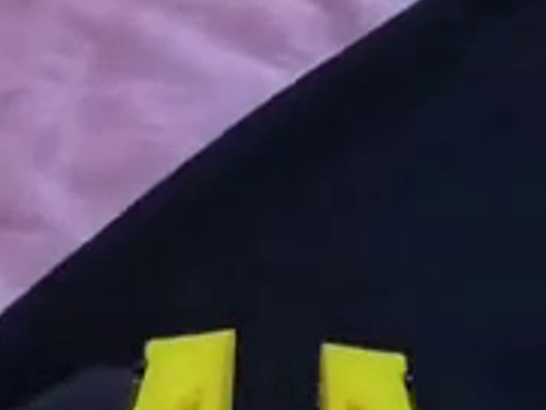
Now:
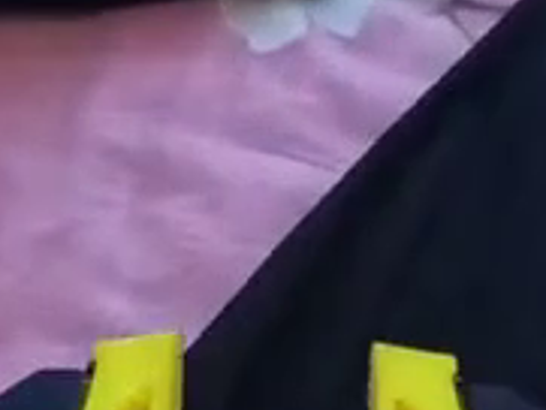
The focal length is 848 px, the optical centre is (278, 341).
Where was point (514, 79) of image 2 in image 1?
[535, 31]
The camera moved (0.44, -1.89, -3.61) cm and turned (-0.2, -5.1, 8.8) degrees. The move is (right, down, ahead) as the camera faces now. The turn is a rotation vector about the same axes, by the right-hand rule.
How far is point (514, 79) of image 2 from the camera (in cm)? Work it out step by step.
Match in image 1: (535, 31)
Lens distortion: too large to triangulate
Estimated depth ≈ 26.0 cm
